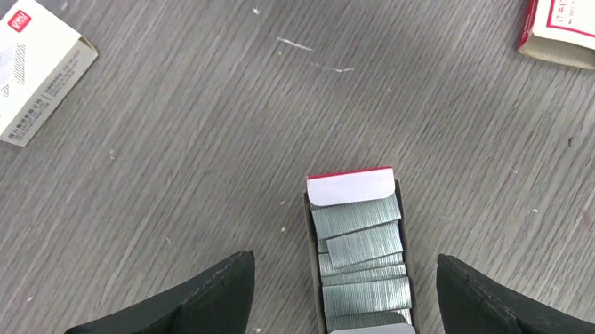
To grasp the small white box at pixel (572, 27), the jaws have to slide right.
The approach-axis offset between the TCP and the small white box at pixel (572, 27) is 0.079 meters.
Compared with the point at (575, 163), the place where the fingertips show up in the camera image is lower.
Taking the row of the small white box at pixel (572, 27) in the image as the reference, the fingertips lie below it.
